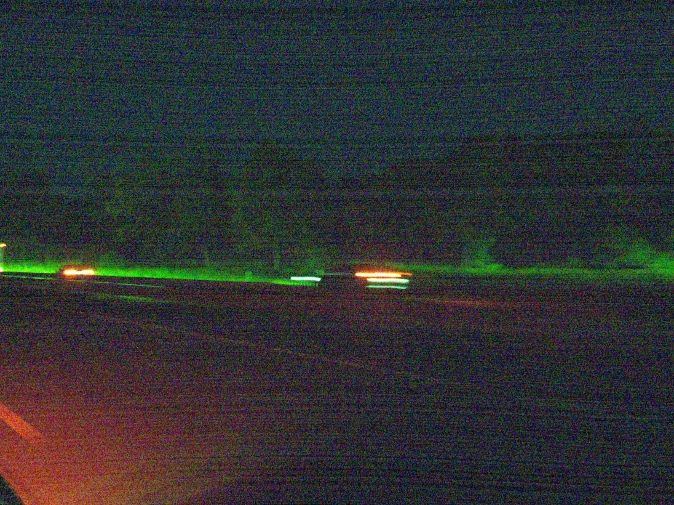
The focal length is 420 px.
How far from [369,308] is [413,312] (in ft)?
2.41

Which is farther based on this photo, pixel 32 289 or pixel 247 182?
pixel 247 182

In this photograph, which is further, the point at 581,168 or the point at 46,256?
the point at 46,256

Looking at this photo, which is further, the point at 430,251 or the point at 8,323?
the point at 430,251

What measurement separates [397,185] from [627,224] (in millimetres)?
21038

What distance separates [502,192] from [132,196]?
154 feet

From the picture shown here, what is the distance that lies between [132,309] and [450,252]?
4097cm

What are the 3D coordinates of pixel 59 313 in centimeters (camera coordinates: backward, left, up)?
(-1090, 753, -161)

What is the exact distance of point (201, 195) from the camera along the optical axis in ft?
169

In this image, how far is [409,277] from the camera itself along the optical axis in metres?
15.8

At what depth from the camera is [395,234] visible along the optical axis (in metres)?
49.6

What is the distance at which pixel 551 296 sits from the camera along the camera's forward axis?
17792 millimetres

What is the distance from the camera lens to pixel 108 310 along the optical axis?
36.7 feet

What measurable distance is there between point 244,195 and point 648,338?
40.2m

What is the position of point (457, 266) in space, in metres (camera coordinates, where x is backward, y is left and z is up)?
(-42.91, -11.91, -1.32)

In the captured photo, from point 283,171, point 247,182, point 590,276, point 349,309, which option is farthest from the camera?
point 283,171

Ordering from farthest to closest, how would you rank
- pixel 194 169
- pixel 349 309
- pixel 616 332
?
pixel 194 169
pixel 349 309
pixel 616 332

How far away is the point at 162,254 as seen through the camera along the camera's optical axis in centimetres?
5970

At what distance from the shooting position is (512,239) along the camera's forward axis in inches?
1692

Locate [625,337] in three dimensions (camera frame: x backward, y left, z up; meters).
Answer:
(-4.76, -3.10, -0.89)

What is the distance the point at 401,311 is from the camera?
20.9ft

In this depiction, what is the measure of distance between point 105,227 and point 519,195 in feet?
225

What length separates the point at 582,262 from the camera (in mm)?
37593
